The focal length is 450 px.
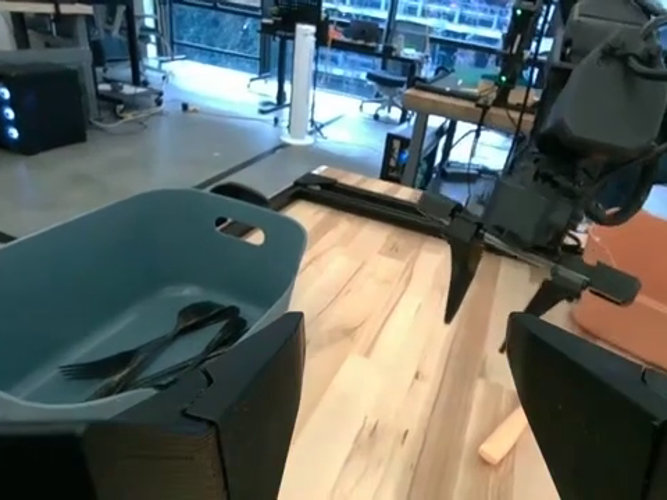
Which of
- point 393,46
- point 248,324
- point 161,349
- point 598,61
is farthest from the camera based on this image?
point 393,46

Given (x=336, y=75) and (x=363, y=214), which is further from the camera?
(x=336, y=75)

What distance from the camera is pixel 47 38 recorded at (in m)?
3.246

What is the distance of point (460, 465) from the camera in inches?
14.08

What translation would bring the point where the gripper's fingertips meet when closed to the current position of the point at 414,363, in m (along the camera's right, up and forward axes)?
(0.066, -0.097, 0.350)

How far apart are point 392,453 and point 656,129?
300 mm

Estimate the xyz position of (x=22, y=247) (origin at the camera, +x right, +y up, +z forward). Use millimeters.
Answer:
(-237, 1, 359)

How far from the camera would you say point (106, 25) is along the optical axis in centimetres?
389.5

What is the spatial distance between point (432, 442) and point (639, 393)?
34.7cm

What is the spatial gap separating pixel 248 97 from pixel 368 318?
4382 millimetres

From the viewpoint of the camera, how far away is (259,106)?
4.287 m

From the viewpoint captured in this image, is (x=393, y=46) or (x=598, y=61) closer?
(x=598, y=61)

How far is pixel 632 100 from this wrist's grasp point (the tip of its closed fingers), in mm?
248

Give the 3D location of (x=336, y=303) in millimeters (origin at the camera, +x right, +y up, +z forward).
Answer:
(5, -64, 536)

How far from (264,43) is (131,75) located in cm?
139.8

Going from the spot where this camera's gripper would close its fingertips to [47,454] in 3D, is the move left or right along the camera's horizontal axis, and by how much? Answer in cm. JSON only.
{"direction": "left", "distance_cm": 4.1}

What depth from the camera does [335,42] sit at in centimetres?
372.5

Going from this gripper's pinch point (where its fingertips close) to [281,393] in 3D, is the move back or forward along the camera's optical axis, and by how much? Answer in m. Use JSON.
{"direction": "back", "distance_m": 0.023}

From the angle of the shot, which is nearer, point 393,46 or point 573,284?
point 573,284

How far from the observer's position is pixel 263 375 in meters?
0.075

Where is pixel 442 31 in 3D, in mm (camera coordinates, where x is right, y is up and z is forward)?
(965, 1931, 3910)

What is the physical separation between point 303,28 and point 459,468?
11.430 ft

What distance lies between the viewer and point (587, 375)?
0.071 m

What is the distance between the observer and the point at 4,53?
2798 mm

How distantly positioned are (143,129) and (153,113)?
432mm

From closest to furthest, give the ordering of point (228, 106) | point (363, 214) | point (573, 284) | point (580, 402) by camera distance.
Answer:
point (580, 402) → point (573, 284) → point (363, 214) → point (228, 106)

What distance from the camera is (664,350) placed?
18.50 inches
